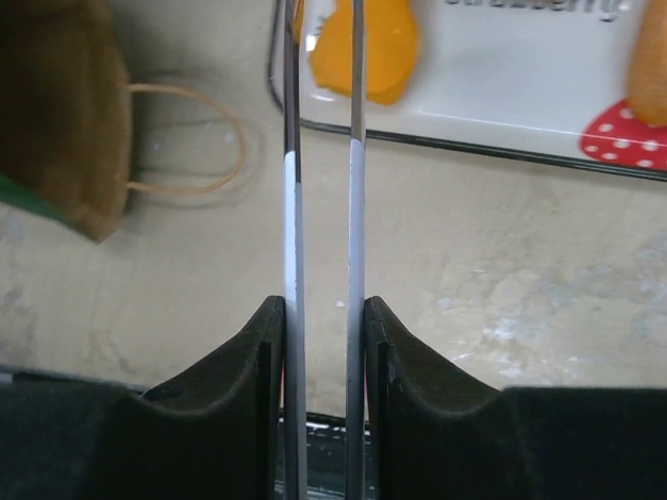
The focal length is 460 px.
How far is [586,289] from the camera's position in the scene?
317mm

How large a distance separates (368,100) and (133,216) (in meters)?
0.24

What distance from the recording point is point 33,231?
452mm

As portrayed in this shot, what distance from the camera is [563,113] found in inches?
11.98

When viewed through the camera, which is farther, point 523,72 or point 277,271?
point 277,271

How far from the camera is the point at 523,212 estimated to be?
0.32 metres

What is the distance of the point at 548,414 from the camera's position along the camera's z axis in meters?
0.03

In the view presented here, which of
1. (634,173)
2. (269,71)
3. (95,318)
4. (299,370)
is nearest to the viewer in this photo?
(299,370)

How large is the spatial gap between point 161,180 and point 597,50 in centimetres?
34.6

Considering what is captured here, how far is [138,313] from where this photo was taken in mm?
427

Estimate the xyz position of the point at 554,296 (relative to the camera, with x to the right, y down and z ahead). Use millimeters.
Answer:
(156, 33, 324)

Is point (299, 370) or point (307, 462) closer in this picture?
point (299, 370)

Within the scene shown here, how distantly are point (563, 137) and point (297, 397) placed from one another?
0.27m

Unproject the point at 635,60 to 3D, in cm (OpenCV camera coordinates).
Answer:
(17.8, -11.2, 27.0)

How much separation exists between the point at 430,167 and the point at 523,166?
64mm

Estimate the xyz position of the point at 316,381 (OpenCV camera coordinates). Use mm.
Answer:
(-14, 110, 384)

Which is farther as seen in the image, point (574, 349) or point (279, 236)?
point (279, 236)

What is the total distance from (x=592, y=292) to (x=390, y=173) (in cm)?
16.4

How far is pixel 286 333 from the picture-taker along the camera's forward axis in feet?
0.41

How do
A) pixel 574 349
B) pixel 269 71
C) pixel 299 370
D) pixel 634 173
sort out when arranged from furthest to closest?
1. pixel 269 71
2. pixel 574 349
3. pixel 634 173
4. pixel 299 370

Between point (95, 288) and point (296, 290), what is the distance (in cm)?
37.3

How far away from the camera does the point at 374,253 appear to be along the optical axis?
0.36 metres

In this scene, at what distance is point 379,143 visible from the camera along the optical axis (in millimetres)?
346
